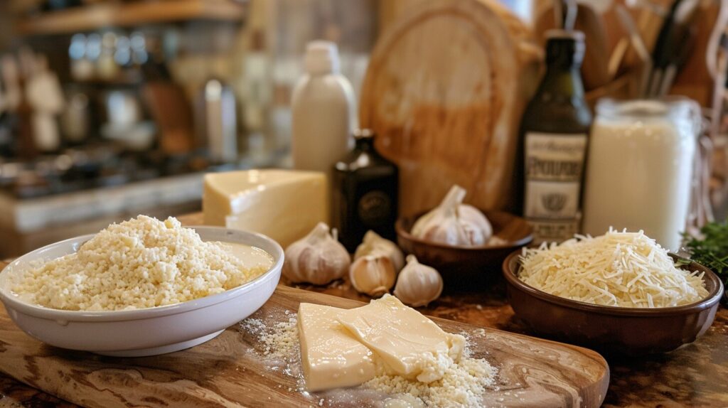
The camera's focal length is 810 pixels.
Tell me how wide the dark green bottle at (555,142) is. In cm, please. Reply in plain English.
It measures about 6.6 cm.
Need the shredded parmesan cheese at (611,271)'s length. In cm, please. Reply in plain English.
13.5 cm end to end.
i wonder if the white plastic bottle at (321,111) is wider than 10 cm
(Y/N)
N
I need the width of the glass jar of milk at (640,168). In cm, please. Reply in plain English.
Best guess: 10.0 cm.
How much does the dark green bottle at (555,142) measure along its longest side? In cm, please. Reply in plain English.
20.6 cm.
